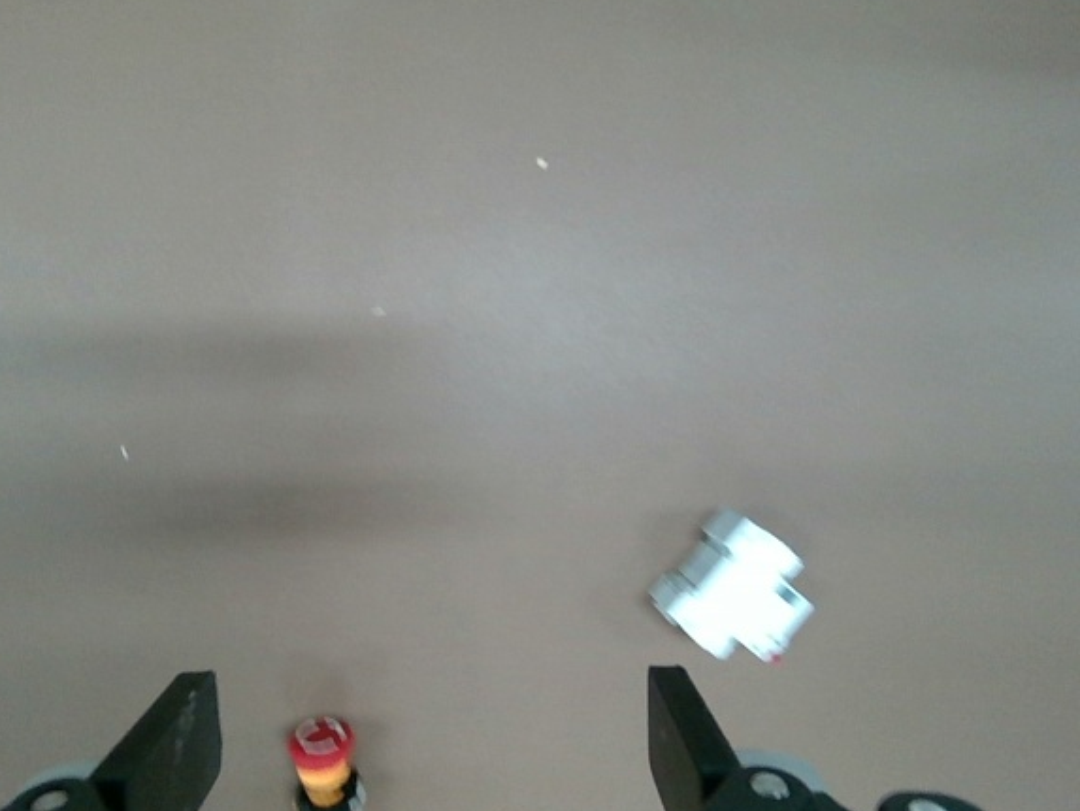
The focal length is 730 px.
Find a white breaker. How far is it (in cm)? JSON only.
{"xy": [730, 596], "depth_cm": 42.4}
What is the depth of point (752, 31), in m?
0.422
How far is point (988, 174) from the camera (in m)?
0.443
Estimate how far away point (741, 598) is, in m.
0.424
